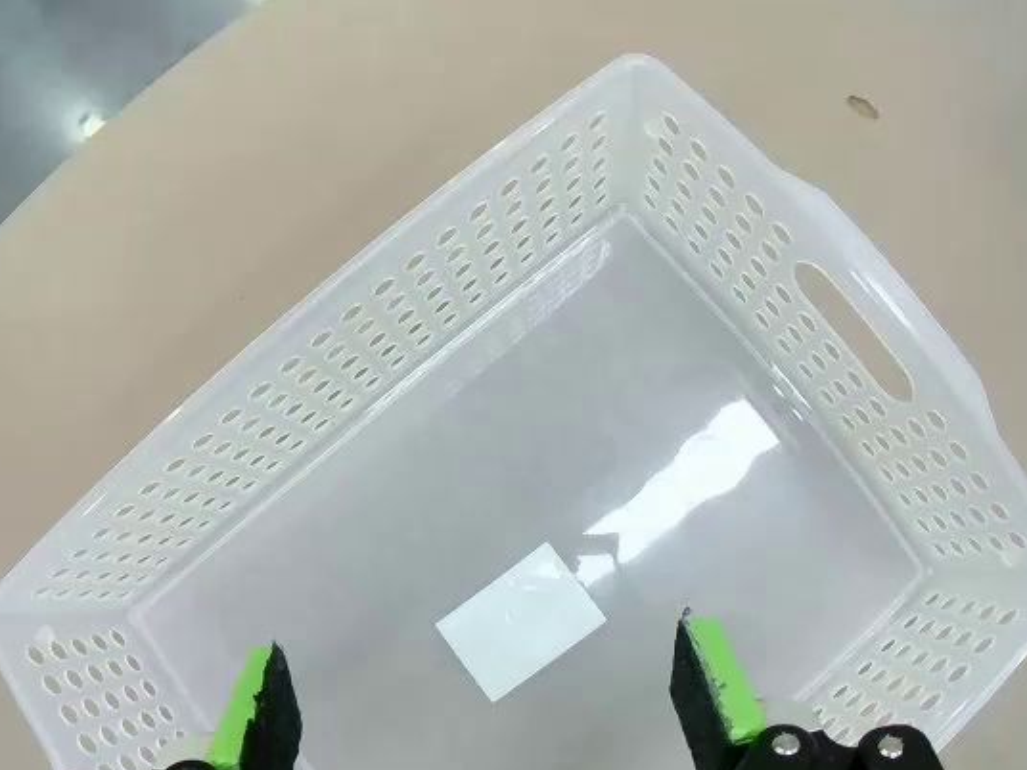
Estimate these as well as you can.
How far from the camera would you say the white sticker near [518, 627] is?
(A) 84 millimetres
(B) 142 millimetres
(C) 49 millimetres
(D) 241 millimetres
D
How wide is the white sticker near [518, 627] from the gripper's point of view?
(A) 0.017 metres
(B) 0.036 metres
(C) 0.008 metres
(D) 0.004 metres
B
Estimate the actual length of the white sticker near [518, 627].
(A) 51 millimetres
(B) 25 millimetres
A
